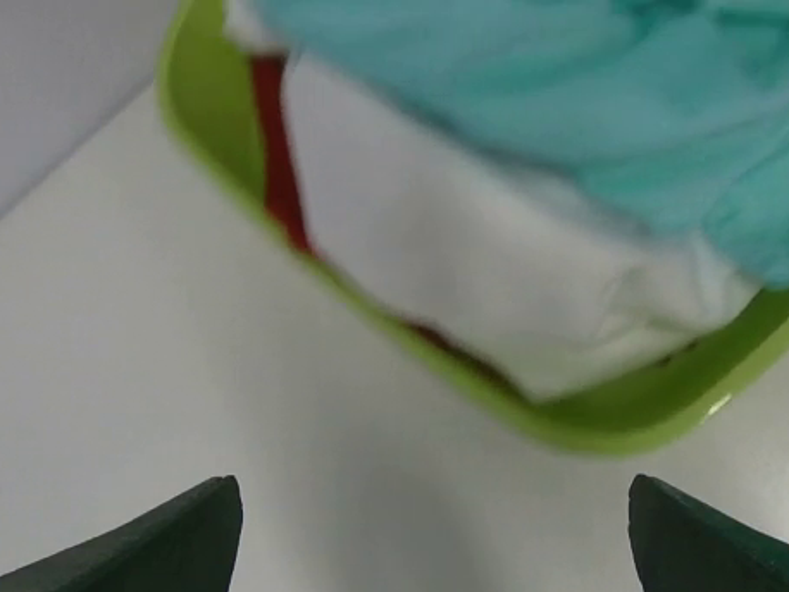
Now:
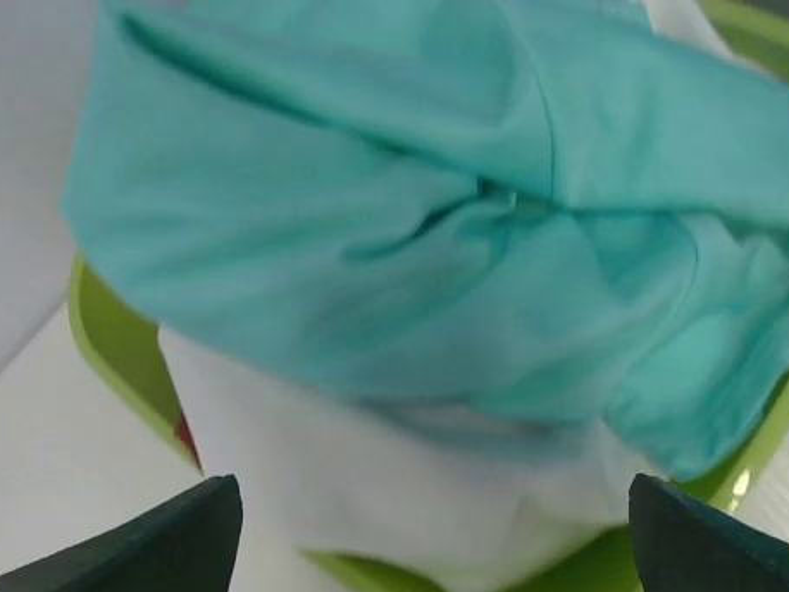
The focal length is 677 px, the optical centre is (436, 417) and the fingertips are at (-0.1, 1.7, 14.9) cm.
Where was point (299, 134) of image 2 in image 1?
out of view
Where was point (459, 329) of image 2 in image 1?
[588, 98]
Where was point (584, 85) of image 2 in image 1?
out of view
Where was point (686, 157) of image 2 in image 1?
out of view
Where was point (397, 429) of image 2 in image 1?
[511, 191]
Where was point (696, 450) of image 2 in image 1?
out of view
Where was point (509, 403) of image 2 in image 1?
[614, 191]
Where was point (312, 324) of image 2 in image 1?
[460, 60]
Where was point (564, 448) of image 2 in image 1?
[660, 247]
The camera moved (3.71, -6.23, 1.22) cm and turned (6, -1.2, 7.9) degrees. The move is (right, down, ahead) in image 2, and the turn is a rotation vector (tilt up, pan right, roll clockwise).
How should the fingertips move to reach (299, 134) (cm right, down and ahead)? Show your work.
Same point in image 1: out of view, so can't triangulate
Depth by eye ≈ 21.7 cm
Right of the camera = (x - centre x) · depth / focal length = (299 - 436) · 21.7 / 677 = -4.4 cm
Down from the camera = (y - centre y) · depth / focal length = (134 - 417) · 21.7 / 677 = -9.1 cm
From the fingertips = (right, down, depth) - fingertips = (-4.4, -9.1, 21.7) - (-0.1, 1.7, 14.9) = (-4.3, -10.8, 6.8) cm
Between the fingers? no
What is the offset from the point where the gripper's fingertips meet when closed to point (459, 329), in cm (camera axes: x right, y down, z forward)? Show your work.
Same point in image 1: (588, 98)
Lens distortion: small
With the camera's turn undone = (588, 98) rotated by (-6, 1.2, -7.9) degrees = (557, 162)
Parallax in y = 162 - 329 = -167 px
Pixels from centre = 162 - 417 = -255 px
Depth = (focal length · move down - pixels from centre · move ahead) / parallax = (677 · (-6.23) - (-255) · 1.22) / (-167) = (-4217.71 - (-311.1)) / (-167) = -3906.61 / (-167) = 23.4 cm
Right of the camera = (x - centre x) · depth / focal length = (459 - 436) · 23.4 / 677 = 0.8 cm
Down from the camera = (y - centre y) · depth / focal length = (329 - 417) · 23.4 / 677 = -3.0 cm
From the fingertips = (right, down, depth) - fingertips = (0.8, -3.0, 23.4) - (-0.1, 1.7, 14.9) = (0.9, -4.7, 8.5) cm
Between the fingers? no
